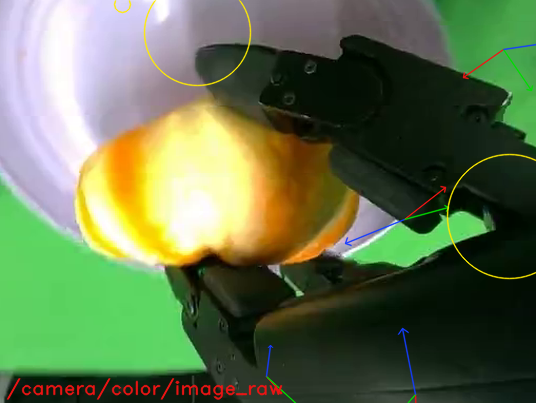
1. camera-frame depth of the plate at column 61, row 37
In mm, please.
~159 mm
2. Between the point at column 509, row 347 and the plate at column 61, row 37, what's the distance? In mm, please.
~175 mm
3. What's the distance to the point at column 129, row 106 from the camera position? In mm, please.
~186 mm
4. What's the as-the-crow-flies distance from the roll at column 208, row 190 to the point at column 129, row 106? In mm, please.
~89 mm
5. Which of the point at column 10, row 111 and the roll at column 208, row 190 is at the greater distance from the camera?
the point at column 10, row 111
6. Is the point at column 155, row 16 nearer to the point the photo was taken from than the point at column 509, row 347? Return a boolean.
false
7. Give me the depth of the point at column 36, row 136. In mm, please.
~193 mm
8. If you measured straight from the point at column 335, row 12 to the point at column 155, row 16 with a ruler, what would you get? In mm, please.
~67 mm
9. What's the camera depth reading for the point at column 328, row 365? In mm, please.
~74 mm
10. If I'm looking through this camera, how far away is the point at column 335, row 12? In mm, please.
~155 mm
